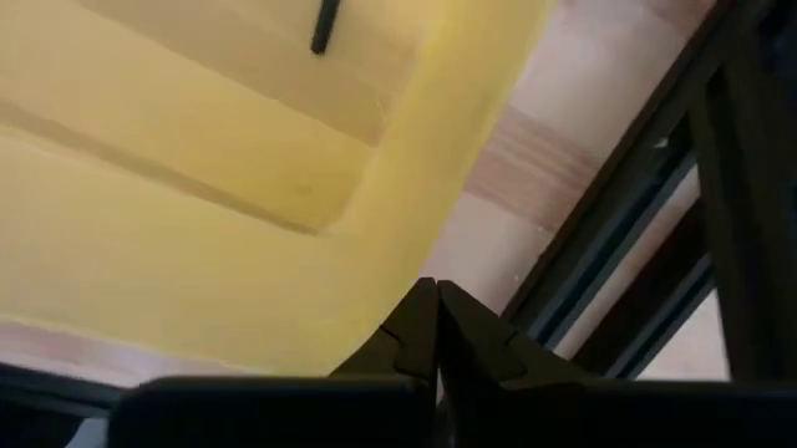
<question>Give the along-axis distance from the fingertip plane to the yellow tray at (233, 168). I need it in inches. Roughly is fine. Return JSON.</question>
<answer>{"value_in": 2}</answer>
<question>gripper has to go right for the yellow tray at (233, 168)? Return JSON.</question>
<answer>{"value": false}</answer>
